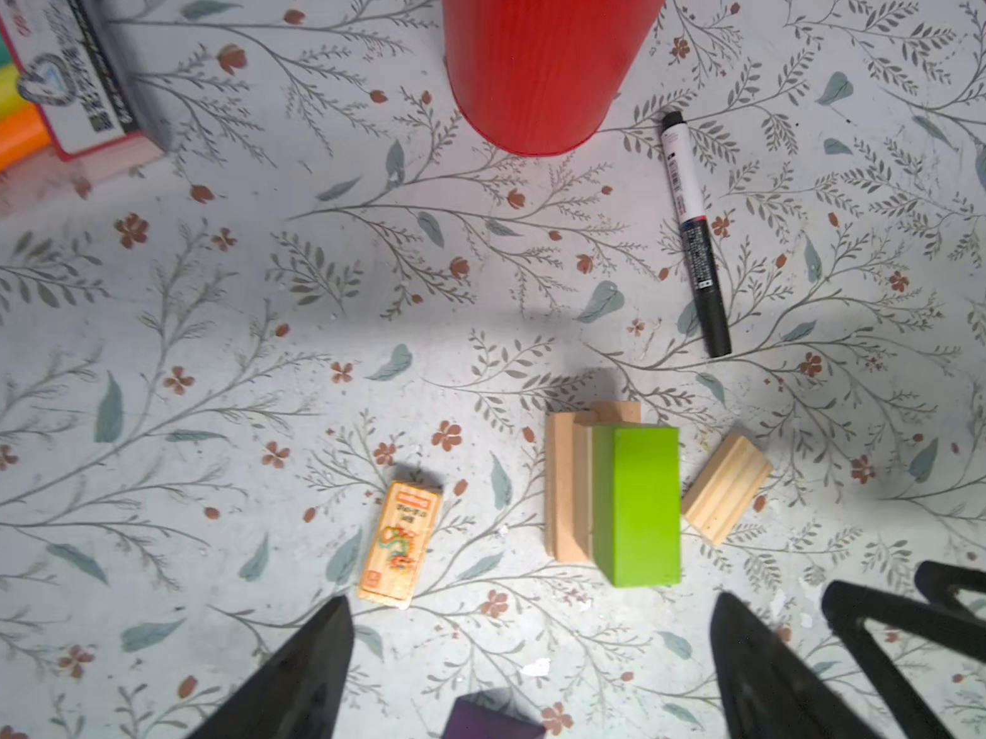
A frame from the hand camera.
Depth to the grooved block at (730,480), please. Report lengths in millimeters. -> 259mm.
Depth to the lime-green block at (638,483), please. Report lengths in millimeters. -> 174mm.
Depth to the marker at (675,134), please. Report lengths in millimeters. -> 263mm.
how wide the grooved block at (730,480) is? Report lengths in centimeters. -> 3.4cm.
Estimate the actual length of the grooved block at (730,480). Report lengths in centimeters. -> 5.9cm.
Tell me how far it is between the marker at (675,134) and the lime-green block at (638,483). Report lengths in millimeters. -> 207mm.
